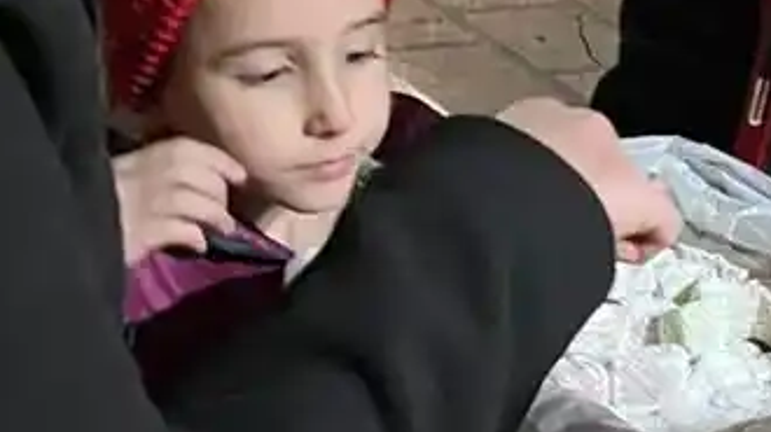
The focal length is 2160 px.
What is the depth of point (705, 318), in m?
1.557
